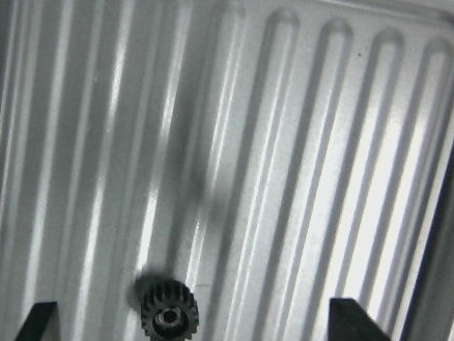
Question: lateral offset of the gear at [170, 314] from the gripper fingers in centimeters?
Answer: Left by 0.7 centimetres

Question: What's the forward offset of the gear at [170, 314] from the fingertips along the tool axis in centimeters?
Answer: 1.8 centimetres

